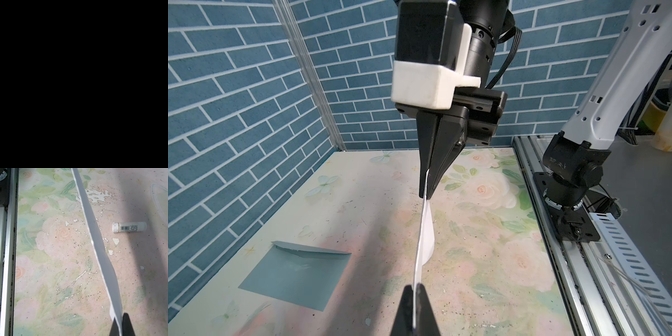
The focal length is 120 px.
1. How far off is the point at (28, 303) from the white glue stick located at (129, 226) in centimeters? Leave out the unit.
29.2
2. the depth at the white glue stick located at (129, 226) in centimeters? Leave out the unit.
31.8
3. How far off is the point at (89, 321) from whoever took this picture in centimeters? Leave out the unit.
28.7
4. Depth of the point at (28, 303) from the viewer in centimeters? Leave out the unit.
31.8
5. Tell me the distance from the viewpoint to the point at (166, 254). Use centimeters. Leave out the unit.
30.4
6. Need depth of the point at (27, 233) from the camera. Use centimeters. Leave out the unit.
37.0
